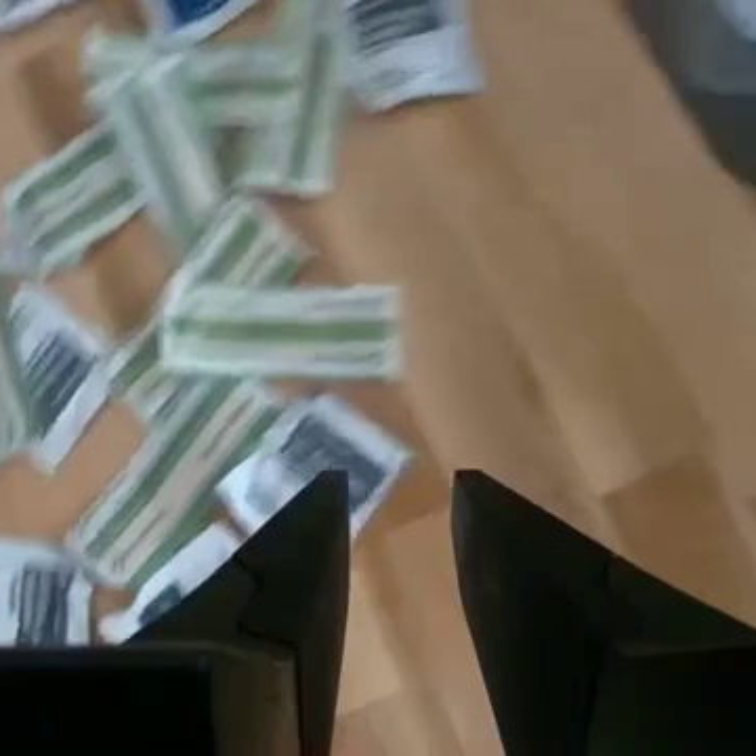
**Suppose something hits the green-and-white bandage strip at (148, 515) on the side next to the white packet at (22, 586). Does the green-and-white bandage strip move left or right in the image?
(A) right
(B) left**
A

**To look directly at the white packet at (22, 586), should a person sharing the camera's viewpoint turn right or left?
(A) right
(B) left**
B

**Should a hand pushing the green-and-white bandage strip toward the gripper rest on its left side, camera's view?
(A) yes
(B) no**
A

